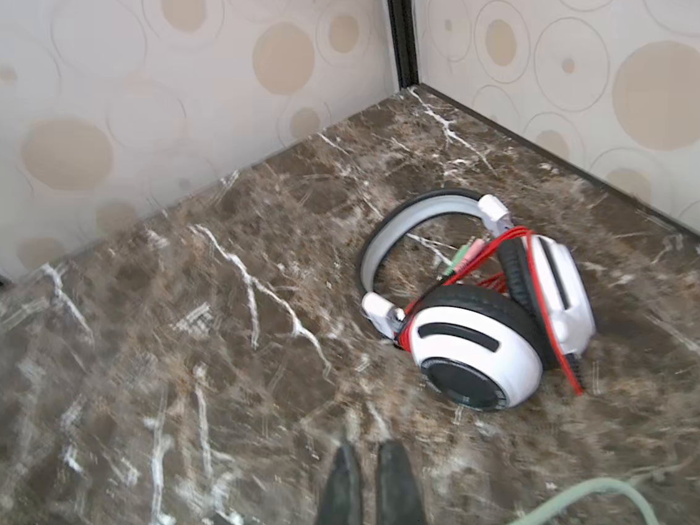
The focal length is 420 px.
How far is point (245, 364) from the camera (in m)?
0.410
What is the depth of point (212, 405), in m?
0.385
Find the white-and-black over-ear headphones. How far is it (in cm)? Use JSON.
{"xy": [485, 341], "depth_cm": 28.0}
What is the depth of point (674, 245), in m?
0.414
